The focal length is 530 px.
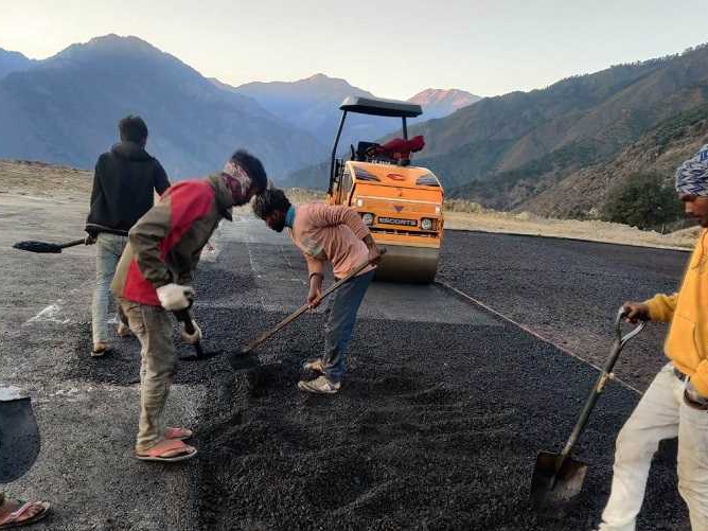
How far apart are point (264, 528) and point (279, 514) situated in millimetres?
115

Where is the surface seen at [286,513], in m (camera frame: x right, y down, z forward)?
(-0.33, 1.23, 2.67)

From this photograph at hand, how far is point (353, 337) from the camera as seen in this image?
562 centimetres

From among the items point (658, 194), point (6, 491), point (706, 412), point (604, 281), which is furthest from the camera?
point (658, 194)

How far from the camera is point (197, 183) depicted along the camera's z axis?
2.89 meters

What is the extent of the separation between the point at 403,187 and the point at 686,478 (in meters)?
6.07

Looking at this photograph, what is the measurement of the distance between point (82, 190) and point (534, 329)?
20.4m

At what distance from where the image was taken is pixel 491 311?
289 inches

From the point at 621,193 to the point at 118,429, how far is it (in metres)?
34.4

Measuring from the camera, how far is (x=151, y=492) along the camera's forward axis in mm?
2798

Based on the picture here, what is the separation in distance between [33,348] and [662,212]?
33.8 metres

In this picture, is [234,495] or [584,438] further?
[584,438]

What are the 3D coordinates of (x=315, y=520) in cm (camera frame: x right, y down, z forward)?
(-19, 125, 263)

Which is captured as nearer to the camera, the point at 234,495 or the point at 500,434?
the point at 234,495

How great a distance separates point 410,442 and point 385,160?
651 cm

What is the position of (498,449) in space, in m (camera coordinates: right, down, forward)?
(0.95, 1.20, 3.45)

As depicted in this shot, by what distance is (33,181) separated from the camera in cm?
2137

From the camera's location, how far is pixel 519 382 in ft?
15.8

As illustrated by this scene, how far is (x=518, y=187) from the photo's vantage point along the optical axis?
76.1 m

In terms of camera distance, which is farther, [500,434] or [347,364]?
[347,364]

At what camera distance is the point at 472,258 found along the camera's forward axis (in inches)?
474

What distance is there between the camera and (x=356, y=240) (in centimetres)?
425

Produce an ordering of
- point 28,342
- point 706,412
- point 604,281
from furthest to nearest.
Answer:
1. point 604,281
2. point 28,342
3. point 706,412
